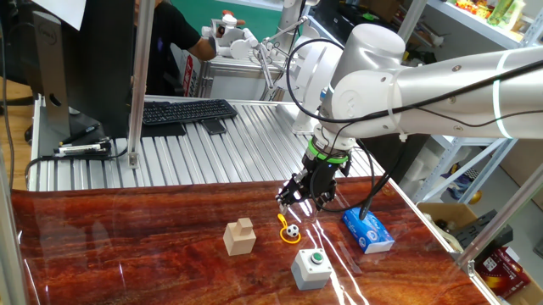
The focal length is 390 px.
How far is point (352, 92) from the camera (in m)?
0.55
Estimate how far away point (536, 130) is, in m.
0.40
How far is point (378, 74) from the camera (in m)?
0.53
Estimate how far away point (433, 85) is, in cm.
46.0
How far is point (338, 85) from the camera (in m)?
0.57
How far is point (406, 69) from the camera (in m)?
0.51
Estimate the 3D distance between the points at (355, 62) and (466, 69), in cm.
24.6
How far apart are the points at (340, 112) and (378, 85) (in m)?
0.07
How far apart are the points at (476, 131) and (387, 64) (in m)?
0.20
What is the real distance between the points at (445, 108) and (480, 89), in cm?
4.3
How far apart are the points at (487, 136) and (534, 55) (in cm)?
10.0
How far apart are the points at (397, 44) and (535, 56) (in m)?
0.27
